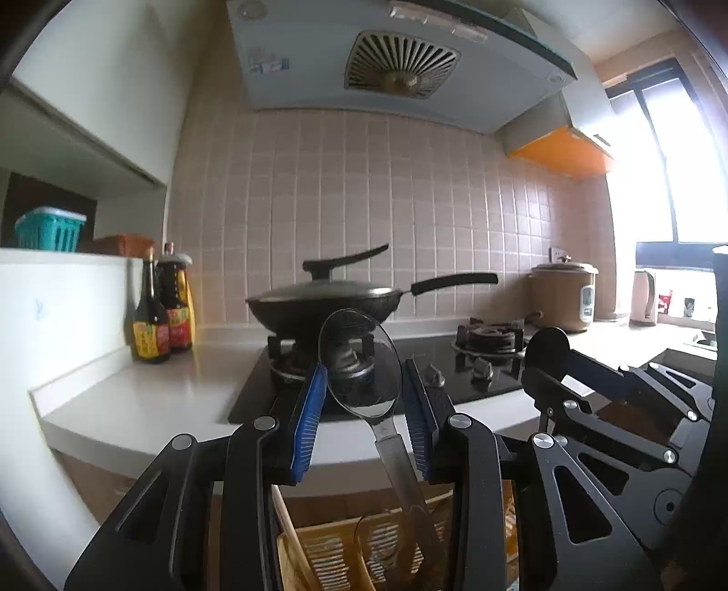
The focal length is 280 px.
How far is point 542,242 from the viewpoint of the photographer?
0.99 metres

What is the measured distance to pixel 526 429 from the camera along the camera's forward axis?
30.3 centimetres

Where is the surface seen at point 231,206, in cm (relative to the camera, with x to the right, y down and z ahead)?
(-40.1, -28.5, 74.3)

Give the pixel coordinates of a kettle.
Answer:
[644,298]

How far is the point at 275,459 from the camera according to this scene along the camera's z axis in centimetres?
6.7

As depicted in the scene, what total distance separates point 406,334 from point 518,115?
863 millimetres

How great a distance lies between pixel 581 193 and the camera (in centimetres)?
103.1

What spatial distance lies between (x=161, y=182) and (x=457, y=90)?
96.9 cm

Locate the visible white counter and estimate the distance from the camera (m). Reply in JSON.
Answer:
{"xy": [150, 405], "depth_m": 0.318}

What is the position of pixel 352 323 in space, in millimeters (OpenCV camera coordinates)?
(-7, 12, 155)

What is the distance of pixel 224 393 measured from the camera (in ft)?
1.32

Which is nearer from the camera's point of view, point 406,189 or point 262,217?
point 262,217

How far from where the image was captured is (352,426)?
32.7 centimetres

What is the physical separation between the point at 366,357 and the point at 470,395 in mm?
324

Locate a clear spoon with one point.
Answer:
[361, 364]

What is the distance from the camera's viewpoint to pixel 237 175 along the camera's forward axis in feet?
2.42

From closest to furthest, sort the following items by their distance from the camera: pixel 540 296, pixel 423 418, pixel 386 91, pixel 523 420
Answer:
pixel 423 418
pixel 523 420
pixel 386 91
pixel 540 296

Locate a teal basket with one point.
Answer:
[50, 230]

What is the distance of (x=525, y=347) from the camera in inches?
23.73

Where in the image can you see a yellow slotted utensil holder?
(319, 553)

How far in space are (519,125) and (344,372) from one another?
1.14 metres

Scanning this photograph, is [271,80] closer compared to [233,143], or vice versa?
[271,80]
